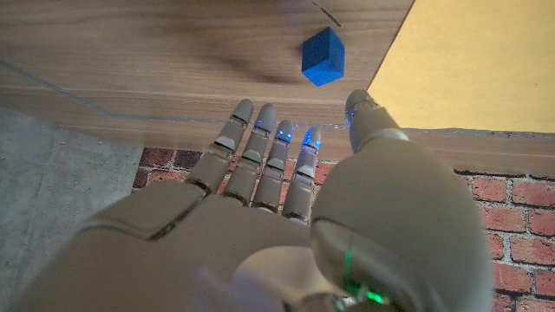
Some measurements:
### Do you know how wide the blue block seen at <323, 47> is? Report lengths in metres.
0.035 metres

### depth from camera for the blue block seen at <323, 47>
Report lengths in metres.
0.138 metres

